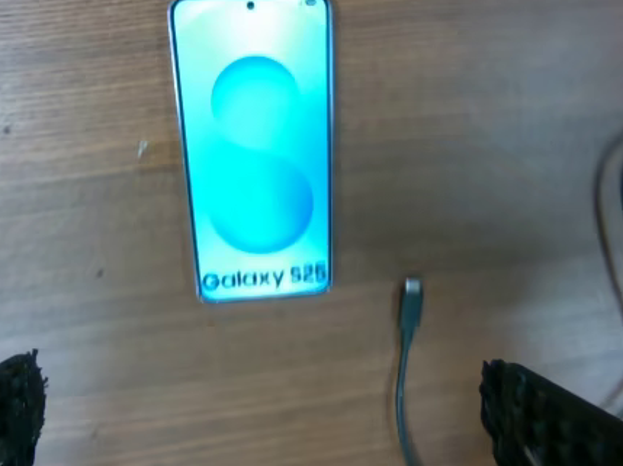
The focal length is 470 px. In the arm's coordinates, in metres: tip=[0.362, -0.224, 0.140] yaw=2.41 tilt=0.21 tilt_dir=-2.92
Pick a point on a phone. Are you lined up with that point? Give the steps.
Phone: pixel (250, 37)
Going straight down, the gripper lands at: (235, 205)
Offset right in the image ≈ 0.007 m
Offset up in the image ≈ 0.076 m
Image right, in the arm's axes = (cos(yaw), sin(yaw)) = (cos(2.41), sin(2.41)) = (-0.744, 0.668)
Image up, in the arm's axes = (-sin(yaw), cos(yaw)) = (-0.668, -0.744)
Move = offset right · image right + offset up · image up = 0.007 · (-0.744, 0.668) + 0.076 · (-0.668, -0.744) = (-0.056, -0.052) m
Target = tip + move = (0.362, -0.224) + (-0.056, -0.052) = (0.306, -0.276) m
Length of the move = √((-0.056)² + (-0.052)²) = 0.076 m
Lined up (within 0.02 m)? 0.076 ≥ 0.02, so no
